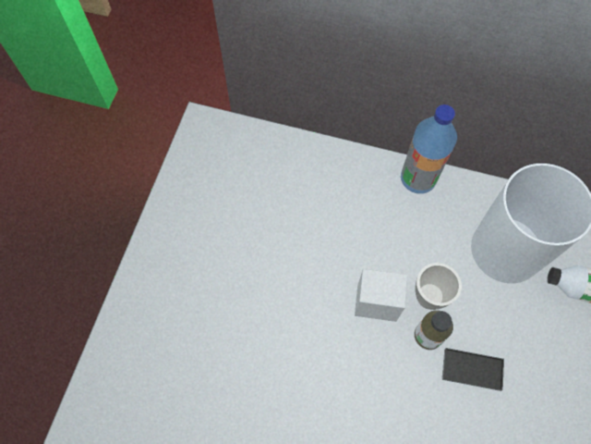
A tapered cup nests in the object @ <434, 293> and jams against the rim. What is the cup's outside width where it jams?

6 cm

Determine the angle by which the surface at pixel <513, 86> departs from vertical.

0 deg

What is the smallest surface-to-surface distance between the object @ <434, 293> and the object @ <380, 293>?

2 cm

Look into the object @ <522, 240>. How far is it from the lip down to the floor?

19 cm

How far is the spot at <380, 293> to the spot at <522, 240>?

23 cm

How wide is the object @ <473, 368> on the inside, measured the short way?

5 cm

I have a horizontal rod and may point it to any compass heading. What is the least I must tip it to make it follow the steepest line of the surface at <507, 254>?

89 deg

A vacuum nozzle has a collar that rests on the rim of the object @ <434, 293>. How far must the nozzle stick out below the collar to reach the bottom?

7 cm

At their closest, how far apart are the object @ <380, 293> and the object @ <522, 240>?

15 cm

